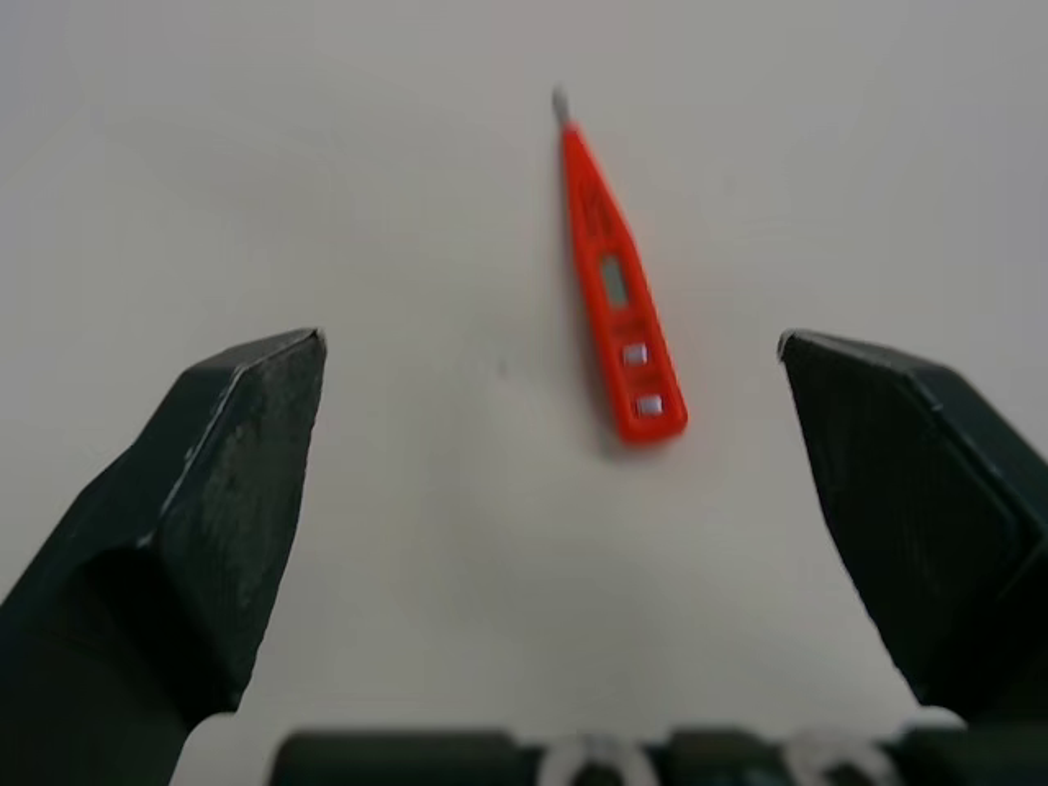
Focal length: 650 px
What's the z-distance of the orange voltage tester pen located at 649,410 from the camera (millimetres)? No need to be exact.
It's 152 millimetres away.
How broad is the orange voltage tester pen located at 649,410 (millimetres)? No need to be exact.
16 millimetres wide.
